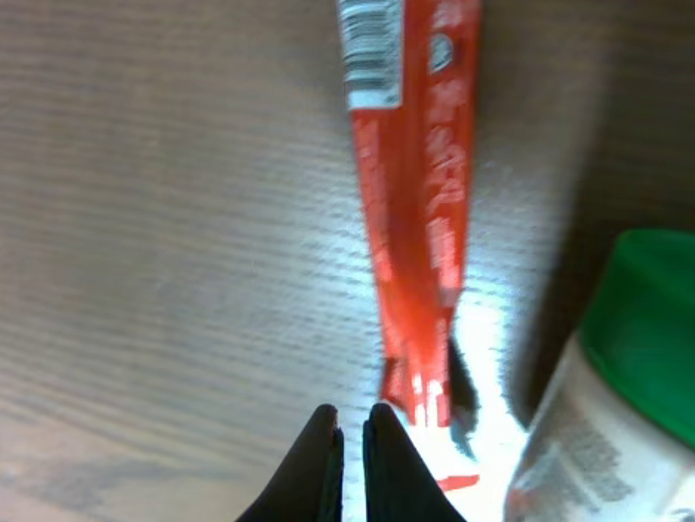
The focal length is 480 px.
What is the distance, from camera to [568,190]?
0.123 metres

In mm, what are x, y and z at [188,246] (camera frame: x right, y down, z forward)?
(-51, -5, 154)

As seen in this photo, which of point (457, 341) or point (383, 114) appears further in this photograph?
point (457, 341)

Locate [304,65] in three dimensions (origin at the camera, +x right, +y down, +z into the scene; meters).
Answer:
(-0.011, -0.051, 0.126)

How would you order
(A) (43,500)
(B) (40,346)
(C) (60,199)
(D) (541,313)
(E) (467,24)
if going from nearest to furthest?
1. (E) (467,24)
2. (D) (541,313)
3. (C) (60,199)
4. (B) (40,346)
5. (A) (43,500)

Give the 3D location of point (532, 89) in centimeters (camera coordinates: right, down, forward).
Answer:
(4.5, -4.2, 11.7)

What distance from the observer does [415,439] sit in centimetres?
14.8

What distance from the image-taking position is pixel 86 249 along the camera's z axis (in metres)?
0.163

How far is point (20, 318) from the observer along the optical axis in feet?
0.594

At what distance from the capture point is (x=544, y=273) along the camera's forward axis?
13.2 cm

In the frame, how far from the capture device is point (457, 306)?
13.7 cm

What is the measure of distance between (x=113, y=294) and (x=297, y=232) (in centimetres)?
7.3

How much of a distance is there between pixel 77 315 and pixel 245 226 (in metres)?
0.078

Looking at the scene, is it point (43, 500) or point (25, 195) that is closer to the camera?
point (25, 195)

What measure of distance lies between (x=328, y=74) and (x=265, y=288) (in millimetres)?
67

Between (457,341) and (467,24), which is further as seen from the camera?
(457,341)

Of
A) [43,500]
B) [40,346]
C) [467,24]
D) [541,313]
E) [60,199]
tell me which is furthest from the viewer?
[43,500]

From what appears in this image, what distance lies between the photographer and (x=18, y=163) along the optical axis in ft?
0.513

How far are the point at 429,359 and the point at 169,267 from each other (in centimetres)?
8.8

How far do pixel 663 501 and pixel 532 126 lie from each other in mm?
84

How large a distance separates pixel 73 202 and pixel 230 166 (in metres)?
0.058

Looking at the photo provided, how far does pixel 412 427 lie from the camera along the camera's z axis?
0.147 metres

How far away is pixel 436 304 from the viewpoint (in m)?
0.133
